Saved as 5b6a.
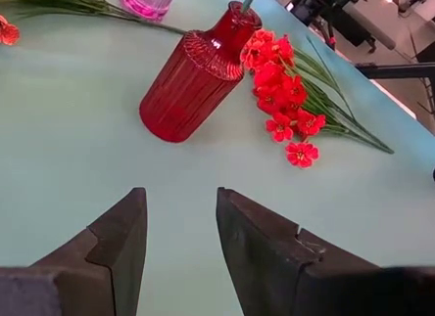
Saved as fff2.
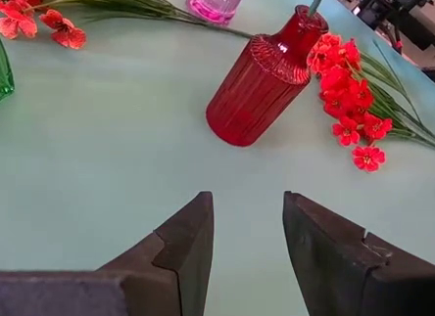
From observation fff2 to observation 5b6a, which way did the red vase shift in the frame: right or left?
Left.
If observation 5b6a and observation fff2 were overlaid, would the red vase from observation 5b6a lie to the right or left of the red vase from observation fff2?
Left.
